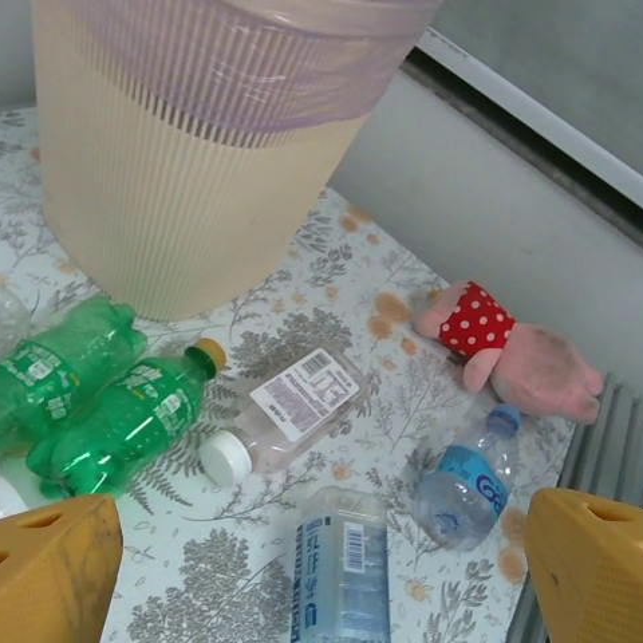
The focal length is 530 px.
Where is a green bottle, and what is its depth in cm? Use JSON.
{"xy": [30, 391], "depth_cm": 33.1}
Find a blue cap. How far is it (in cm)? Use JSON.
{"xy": [507, 415], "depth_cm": 52.2}
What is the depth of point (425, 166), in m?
0.788
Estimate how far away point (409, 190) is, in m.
0.820
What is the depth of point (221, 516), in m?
0.387
